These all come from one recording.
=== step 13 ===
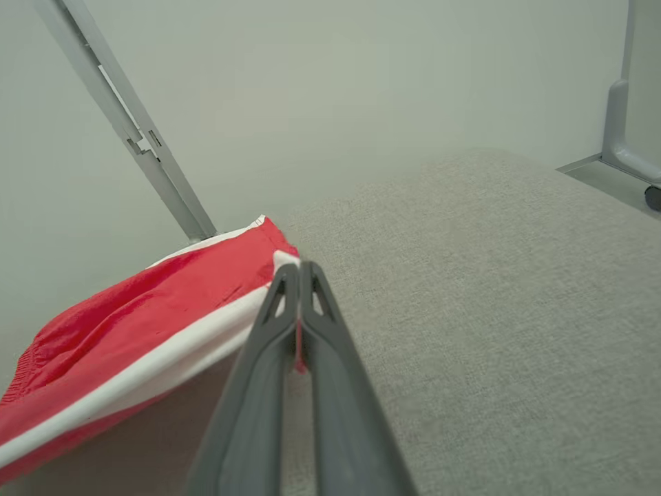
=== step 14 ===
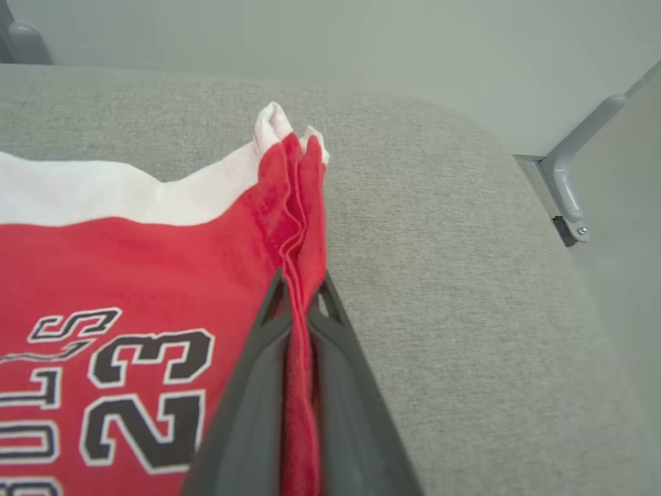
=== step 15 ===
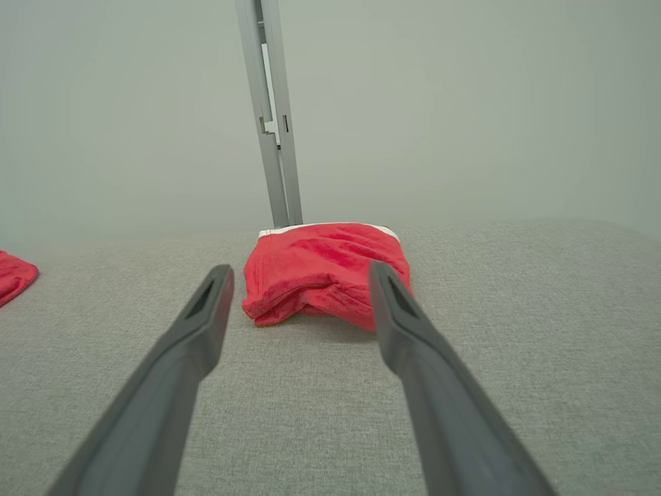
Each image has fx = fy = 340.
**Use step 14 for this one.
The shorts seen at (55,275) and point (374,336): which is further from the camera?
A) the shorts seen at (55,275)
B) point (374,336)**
B)

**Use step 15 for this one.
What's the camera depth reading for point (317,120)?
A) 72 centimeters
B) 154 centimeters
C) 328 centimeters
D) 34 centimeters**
A)

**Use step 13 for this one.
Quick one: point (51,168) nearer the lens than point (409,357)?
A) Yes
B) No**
B)

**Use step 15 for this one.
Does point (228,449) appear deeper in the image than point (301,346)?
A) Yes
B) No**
B)

